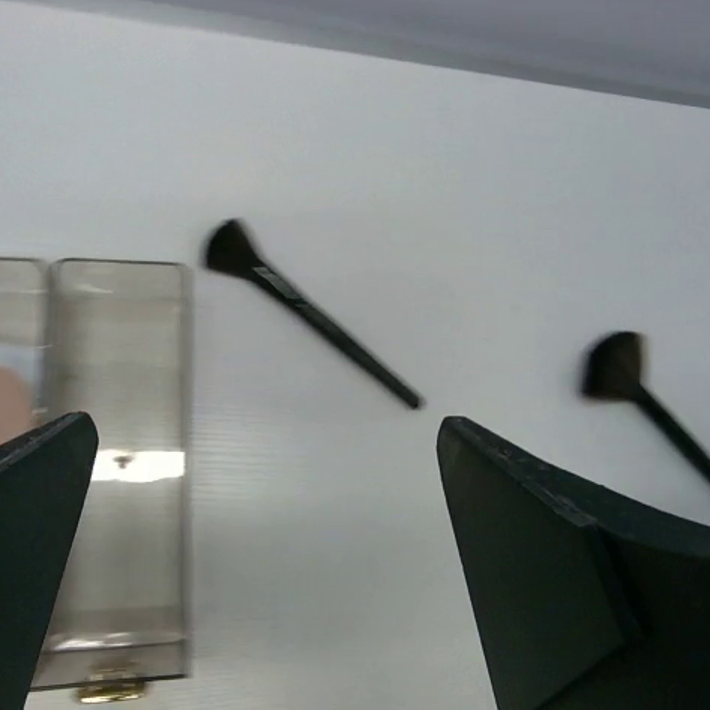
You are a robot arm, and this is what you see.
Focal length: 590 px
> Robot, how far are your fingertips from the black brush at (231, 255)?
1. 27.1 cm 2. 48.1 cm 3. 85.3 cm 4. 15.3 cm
1.
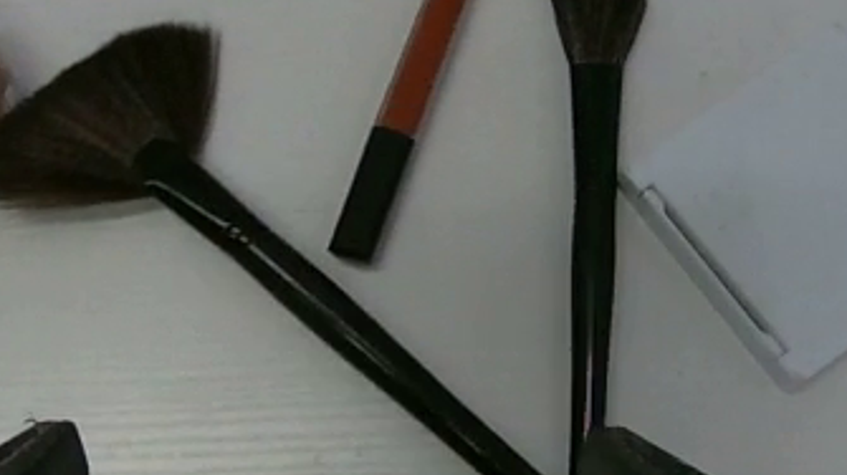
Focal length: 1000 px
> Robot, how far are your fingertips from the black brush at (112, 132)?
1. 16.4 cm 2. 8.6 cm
1.
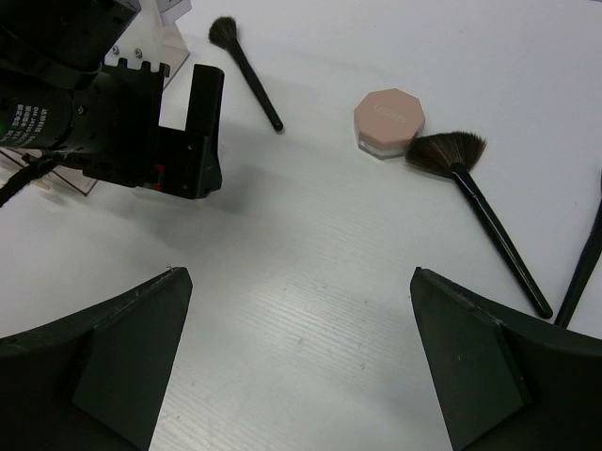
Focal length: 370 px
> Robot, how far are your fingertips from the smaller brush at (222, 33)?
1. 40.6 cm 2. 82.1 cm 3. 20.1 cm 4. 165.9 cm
1.
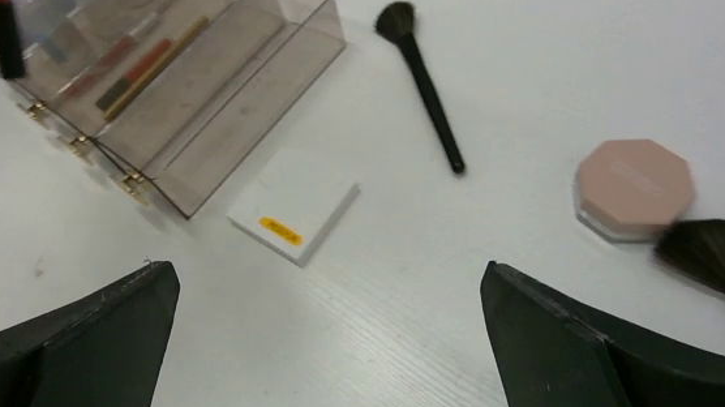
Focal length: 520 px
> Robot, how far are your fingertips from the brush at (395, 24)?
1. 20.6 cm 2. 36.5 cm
2.
